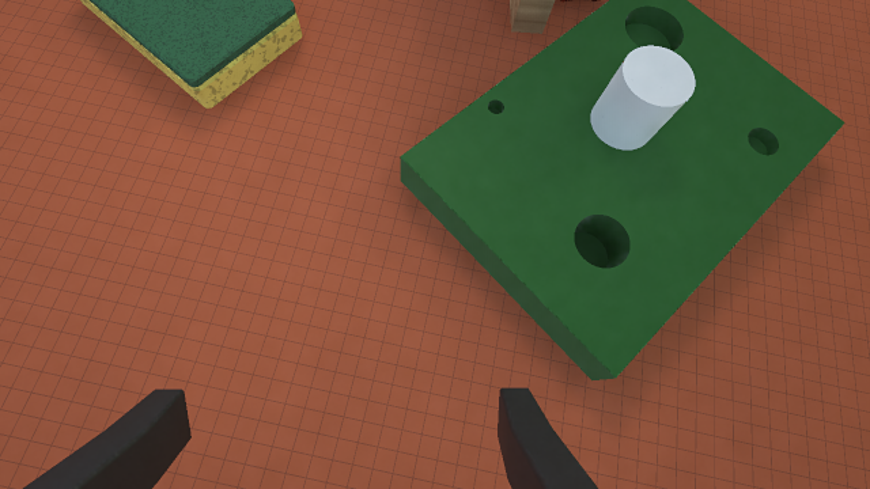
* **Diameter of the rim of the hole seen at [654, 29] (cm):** 3
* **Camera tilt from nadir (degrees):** 19
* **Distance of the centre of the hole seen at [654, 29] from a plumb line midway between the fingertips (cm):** 25
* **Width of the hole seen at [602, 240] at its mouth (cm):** 3
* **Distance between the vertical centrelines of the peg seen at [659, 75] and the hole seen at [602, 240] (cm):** 7
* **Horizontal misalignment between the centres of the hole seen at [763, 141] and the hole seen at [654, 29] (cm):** 8
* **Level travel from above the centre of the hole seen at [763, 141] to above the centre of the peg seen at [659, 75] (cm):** 7
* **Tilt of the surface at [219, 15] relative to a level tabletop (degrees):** 0
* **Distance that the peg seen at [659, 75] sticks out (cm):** 3
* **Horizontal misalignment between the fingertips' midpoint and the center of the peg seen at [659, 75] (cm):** 18
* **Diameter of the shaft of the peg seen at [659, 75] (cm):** 3
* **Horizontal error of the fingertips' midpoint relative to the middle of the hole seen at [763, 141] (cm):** 24
